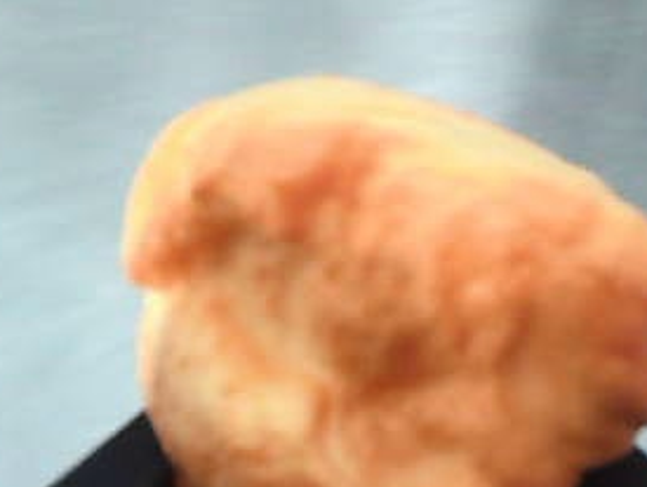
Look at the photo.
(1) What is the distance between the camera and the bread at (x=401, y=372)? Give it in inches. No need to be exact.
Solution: 3 inches
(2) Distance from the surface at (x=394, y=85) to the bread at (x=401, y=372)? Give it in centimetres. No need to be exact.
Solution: 14 centimetres
